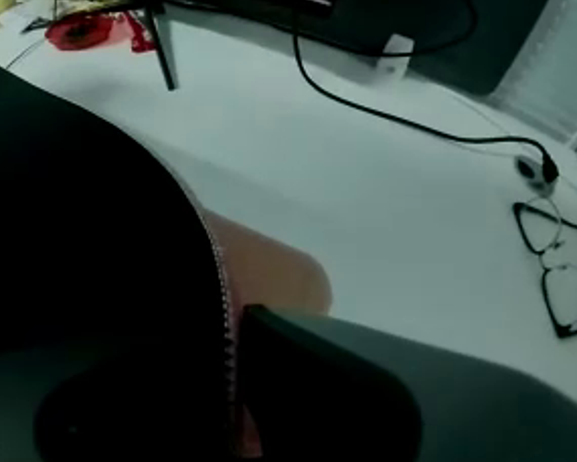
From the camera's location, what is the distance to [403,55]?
13.86 inches

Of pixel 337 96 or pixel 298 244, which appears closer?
pixel 298 244

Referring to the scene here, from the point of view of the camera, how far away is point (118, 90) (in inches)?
11.19

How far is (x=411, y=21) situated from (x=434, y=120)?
0.436 ft

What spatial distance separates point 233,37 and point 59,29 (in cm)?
26.7

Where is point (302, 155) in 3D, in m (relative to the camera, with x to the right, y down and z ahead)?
(0.015, -0.072, 0.287)

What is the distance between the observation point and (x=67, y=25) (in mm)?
304

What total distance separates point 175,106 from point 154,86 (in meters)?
0.047

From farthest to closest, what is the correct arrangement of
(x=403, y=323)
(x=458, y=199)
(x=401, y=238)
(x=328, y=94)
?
(x=328, y=94) > (x=458, y=199) > (x=401, y=238) > (x=403, y=323)

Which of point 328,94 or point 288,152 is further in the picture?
point 328,94

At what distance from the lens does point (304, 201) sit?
26.2 cm

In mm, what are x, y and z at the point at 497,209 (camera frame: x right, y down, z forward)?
(220, -13, 302)

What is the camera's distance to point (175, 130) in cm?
27.1

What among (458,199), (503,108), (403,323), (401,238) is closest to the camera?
(403,323)

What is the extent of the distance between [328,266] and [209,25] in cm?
39.3

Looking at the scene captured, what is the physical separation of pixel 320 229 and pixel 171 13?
42.7cm

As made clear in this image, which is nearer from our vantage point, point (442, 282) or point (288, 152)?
point (442, 282)

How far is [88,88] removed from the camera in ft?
0.908

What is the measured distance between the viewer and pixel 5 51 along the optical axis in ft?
0.910

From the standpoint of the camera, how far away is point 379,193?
0.282 m

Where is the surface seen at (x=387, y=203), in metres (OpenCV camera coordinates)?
(0.090, -0.023, 0.278)

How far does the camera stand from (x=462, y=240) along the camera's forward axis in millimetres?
275

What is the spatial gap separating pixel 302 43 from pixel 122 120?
28.5 centimetres
